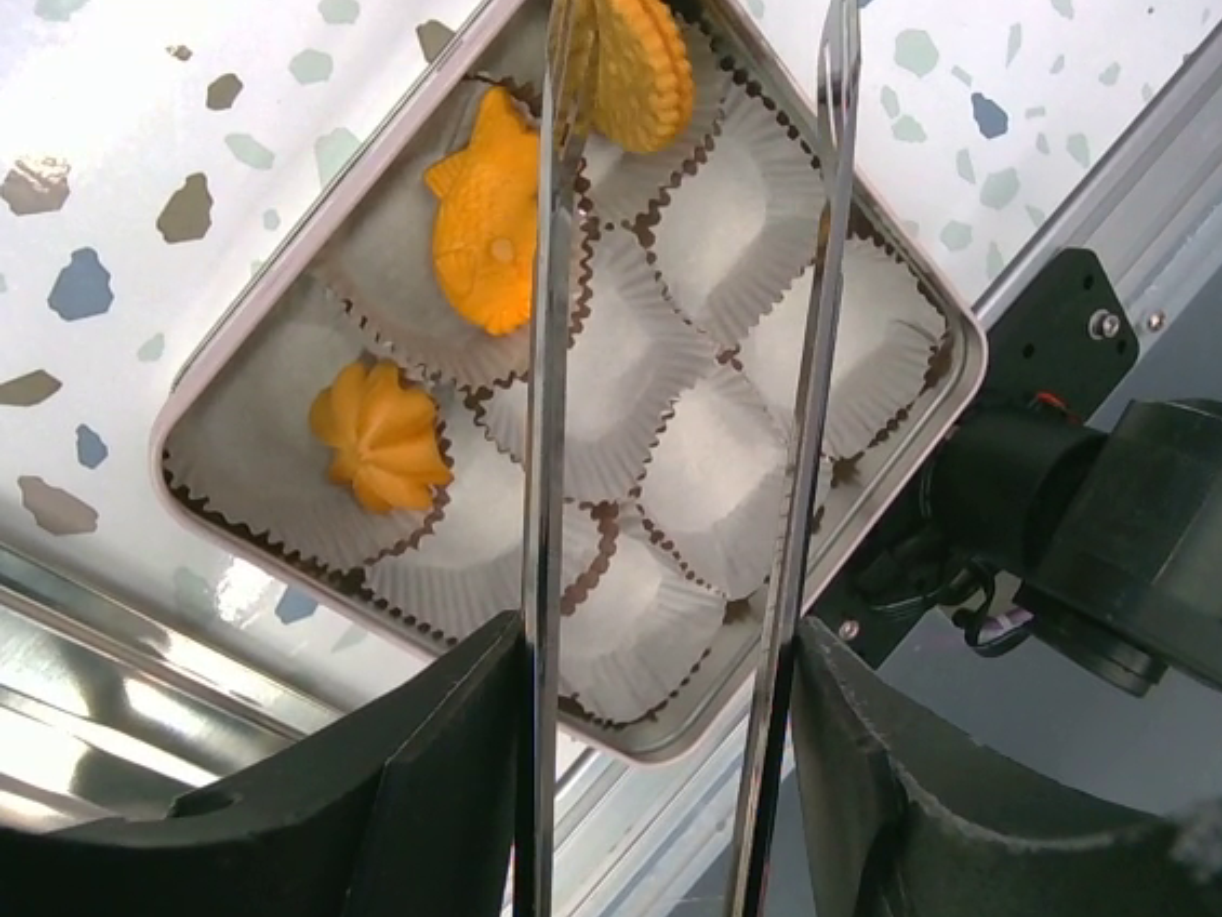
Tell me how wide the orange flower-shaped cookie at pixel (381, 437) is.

It's about 40 millimetres across.

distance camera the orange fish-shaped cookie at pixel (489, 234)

Approximately 223 millimetres.

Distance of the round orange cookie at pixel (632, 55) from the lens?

I'd estimate 210 millimetres.

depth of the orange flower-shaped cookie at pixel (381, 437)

It's 223 millimetres away.

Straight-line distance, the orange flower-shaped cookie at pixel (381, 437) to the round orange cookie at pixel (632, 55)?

About 118 millimetres, straight-line.

